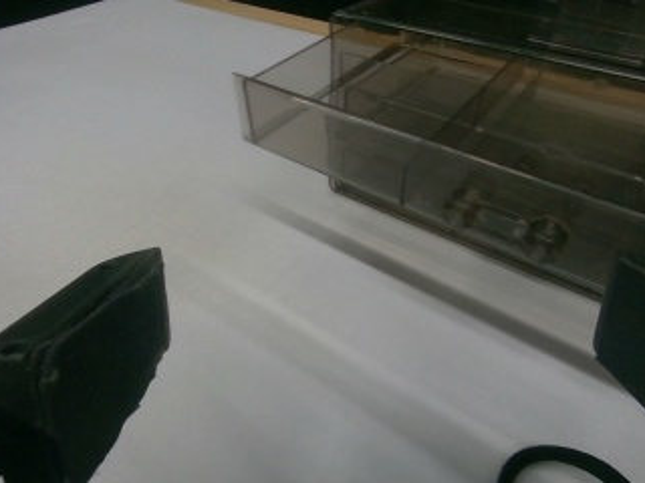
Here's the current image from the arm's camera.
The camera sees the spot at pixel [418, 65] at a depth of 20 cm.
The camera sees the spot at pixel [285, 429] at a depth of 17 cm.
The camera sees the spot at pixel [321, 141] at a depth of 16 cm.
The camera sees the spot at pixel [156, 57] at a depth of 45 cm.
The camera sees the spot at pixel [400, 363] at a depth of 19 cm.
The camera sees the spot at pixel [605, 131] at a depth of 17 cm.
